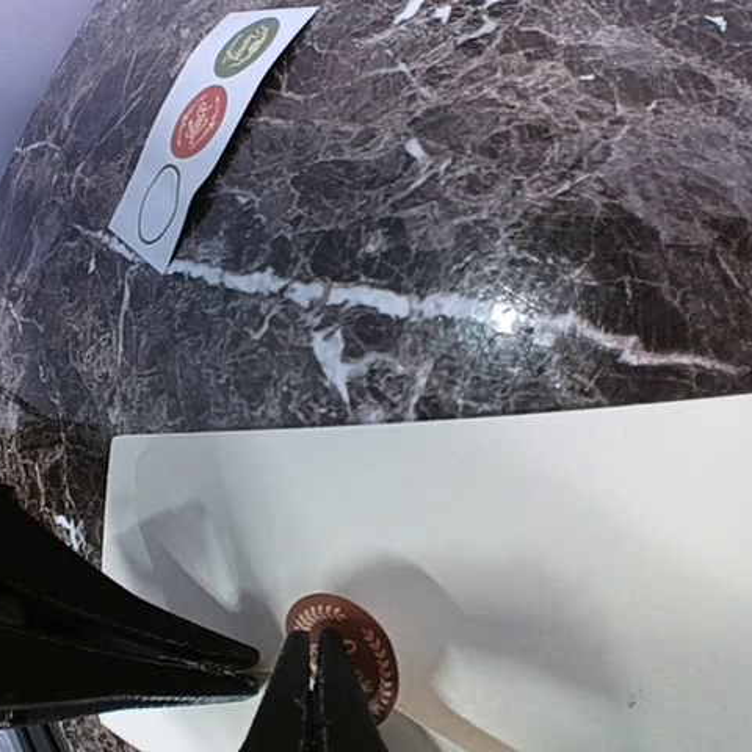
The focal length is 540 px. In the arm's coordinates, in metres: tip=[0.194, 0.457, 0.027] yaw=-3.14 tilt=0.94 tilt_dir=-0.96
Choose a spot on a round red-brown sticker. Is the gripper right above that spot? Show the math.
Round red-brown sticker: pixel (202, 118)
Going straight down, the gripper lands at: (360, 635)
Gap right in the image: about -0.062 m
Gap up in the image: about 0.170 m
Image right, in the arm's axes = (cos(yaw), sin(yaw)) = (cos(-3.14), sin(-3.14)) = (-1.000, -0.002)
Image up, in the arm's axes = (-sin(yaw), cos(yaw)) = (0.002, -1.000)
Move = gap right * image right + gap up * image up = -0.062 * (-1.000, -0.002) + 0.170 * (0.002, -1.000) = (0.062, -0.170) m
New position = tip + move = (0.194, 0.457) + (0.062, -0.170) = (0.256, 0.287) m
Length of the move = sqrt(0.062^2 + (-0.170)^2) = 0.181 m
Lined up (within 0.02 m)? 0.181 >= 0.02, so no
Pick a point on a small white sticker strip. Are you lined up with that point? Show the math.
Small white sticker strip: pixel (216, 85)
Going straight down, the gripper lands at: (360, 635)
Gap right in the image: about -0.055 m
Gap up in the image: about 0.183 m
Image right, in the arm's axes = (cos(yaw), sin(yaw)) = (cos(-3.14), sin(-3.14)) = (-1.000, -0.002)
Image up, in the arm's axes = (-sin(yaw), cos(yaw)) = (0.002, -1.000)
Move = gap right * image right + gap up * image up = -0.055 * (-1.000, -0.002) + 0.183 * (0.002, -1.000) = (0.055, -0.183) m
New position = tip + move = (0.194, 0.457) + (0.055, -0.183) = (0.249, 0.274) m
Length of the move = sqrt(0.055^2 + (-0.183)^2) = 0.191 m
Lined up (within 0.02 m)? 0.191 >= 0.02, so no
